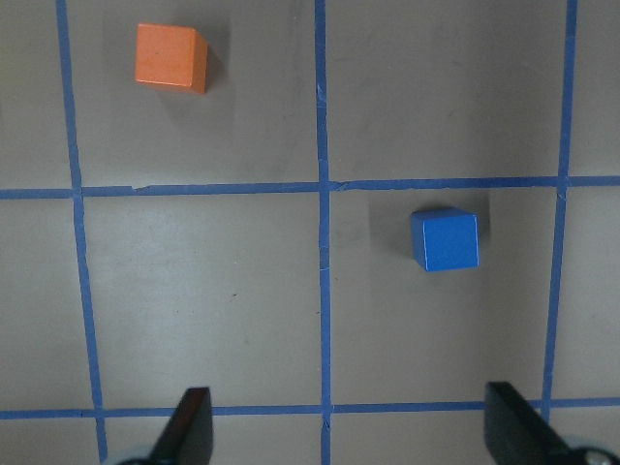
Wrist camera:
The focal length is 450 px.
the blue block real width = 5.8 cm
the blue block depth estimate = 40.2 cm
